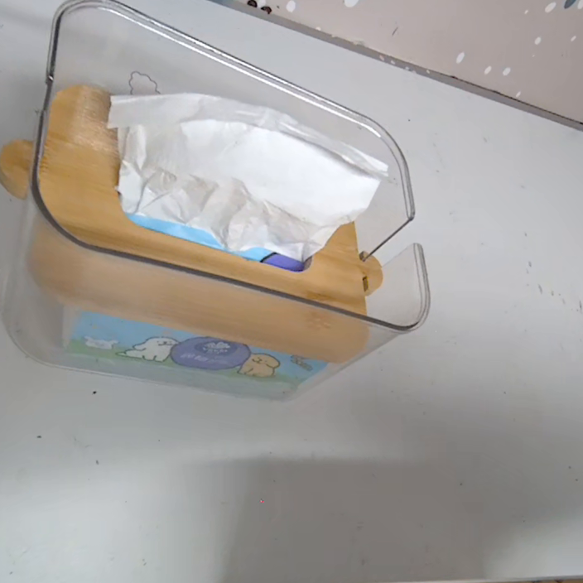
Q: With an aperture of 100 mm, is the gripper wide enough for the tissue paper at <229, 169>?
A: yep
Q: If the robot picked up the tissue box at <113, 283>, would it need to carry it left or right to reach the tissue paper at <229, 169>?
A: right
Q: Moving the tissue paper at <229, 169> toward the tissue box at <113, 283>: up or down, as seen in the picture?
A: down
